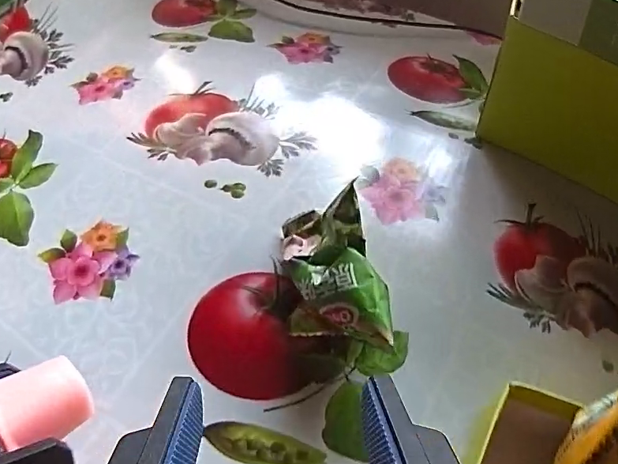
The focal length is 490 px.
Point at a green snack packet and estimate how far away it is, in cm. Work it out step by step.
Location: (343, 293)
Edges: (289, 277), (372, 266)
Span in pixels = √((372 - 289)² + (277 - 266)²) = 84 px
Actual span ≈ 3.7 cm
Distance from the camera = focal length · actual span / span in pixels = 490 · 3.7 / 84 = 21.6 cm
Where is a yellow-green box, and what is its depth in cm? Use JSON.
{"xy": [606, 90], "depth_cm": 22.5}
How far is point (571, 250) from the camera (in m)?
0.253
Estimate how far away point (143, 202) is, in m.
0.280
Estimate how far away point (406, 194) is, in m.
0.279
